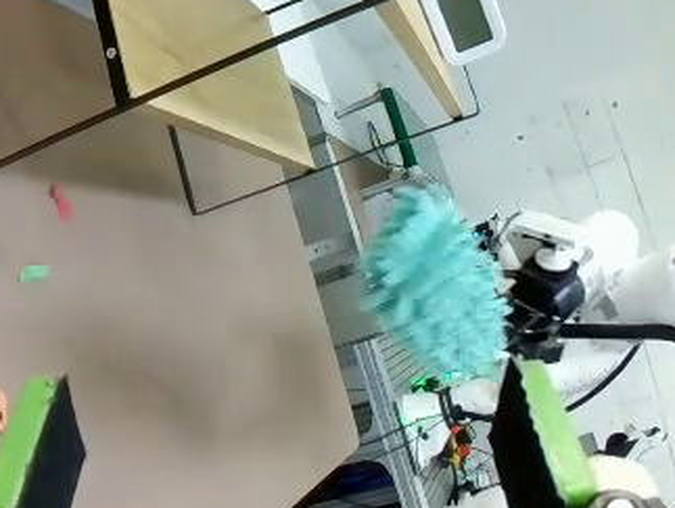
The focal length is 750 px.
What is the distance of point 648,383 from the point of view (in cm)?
386.0

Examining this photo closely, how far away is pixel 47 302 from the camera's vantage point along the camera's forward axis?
0.570m

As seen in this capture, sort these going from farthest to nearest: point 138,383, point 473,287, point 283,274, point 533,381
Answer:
1. point 283,274
2. point 138,383
3. point 473,287
4. point 533,381

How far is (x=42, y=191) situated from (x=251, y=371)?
384 millimetres

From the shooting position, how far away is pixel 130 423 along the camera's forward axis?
62.8cm

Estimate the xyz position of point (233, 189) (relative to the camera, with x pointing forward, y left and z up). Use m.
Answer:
(1.051, 0.147, 0.091)

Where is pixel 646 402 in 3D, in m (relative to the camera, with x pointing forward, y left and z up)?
(3.859, -1.696, -0.822)

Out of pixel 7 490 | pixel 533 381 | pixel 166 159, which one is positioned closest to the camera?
pixel 7 490

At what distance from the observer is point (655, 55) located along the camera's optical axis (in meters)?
3.934

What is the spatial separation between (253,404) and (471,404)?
1.684 metres

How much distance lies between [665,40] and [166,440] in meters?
4.058

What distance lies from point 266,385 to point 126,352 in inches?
11.95

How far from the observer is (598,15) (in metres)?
4.038

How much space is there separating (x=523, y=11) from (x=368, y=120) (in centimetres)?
197.0

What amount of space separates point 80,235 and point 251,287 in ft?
1.206

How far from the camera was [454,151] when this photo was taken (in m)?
4.344

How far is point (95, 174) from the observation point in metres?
0.707

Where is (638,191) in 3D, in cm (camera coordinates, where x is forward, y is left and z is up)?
(398.8, -168.7, 32.9)

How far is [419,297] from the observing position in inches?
21.82

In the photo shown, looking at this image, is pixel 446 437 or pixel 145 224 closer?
pixel 145 224

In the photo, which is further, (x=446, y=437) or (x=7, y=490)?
(x=446, y=437)

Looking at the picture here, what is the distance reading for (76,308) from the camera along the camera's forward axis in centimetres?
60.7
